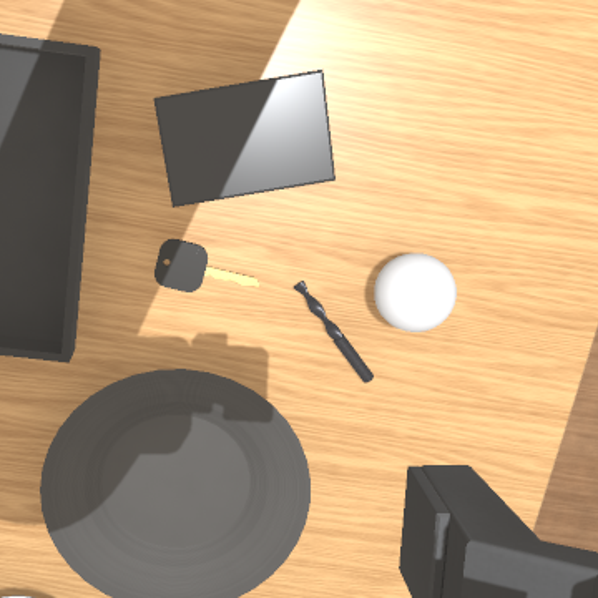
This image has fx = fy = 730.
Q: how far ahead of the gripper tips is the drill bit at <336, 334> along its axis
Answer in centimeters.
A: about 27.6 cm
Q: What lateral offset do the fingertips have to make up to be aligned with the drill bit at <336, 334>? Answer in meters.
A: right: 0.078 m
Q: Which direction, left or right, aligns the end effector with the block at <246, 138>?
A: right
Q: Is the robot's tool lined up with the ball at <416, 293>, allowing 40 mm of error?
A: nope
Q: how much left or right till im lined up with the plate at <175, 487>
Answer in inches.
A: left: 0.6 in
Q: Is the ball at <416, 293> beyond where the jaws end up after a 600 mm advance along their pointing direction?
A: nope
